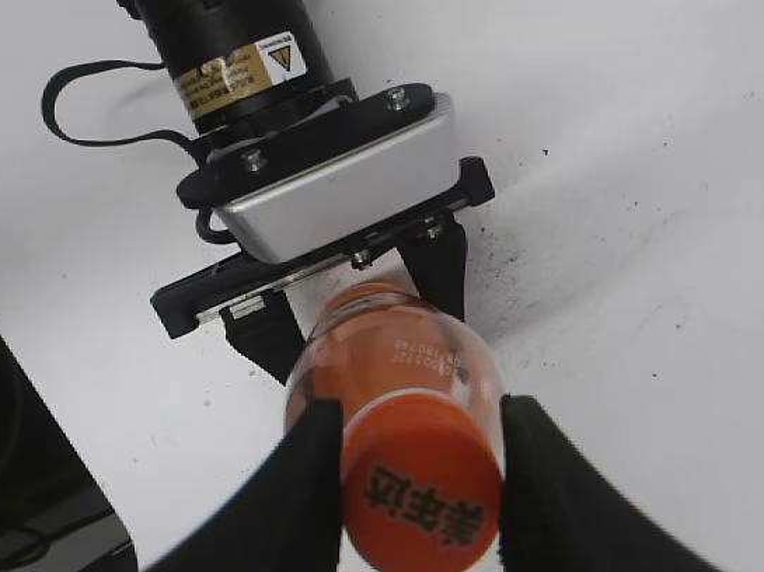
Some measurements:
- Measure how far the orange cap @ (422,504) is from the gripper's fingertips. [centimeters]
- 1.2 cm
